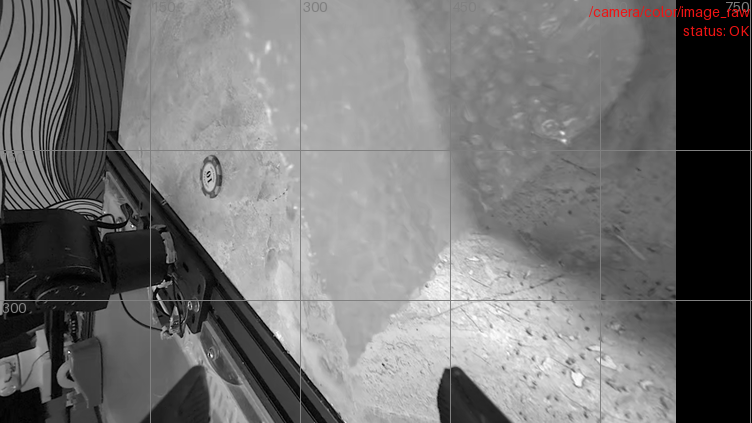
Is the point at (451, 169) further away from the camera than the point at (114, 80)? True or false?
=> false
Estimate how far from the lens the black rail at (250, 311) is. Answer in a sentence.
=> The camera depth at the black rail at (250, 311) is 0.284 m.
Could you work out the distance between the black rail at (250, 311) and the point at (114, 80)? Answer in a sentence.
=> The black rail at (250, 311) and the point at (114, 80) are 0.490 m apart.
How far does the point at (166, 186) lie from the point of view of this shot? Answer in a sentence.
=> The point at (166, 186) has a depth from the camera of 0.397 m.
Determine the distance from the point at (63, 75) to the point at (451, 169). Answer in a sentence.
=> The distance separating the point at (63, 75) and the point at (451, 169) is roughly 0.606 m.
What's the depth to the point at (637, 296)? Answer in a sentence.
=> From the lens, the point at (637, 296) is about 0.128 m away.
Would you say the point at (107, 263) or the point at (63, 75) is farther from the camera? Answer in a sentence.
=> Of the point at (107, 263) and the point at (63, 75), the more distant from the viewpoint is the point at (63, 75).
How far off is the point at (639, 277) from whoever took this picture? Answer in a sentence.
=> From the viewpoint of this photo, the point at (639, 277) is 0.128 m away.
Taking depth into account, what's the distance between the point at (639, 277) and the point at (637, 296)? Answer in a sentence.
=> The point at (639, 277) and the point at (637, 296) sit about 0.007 m from each other.
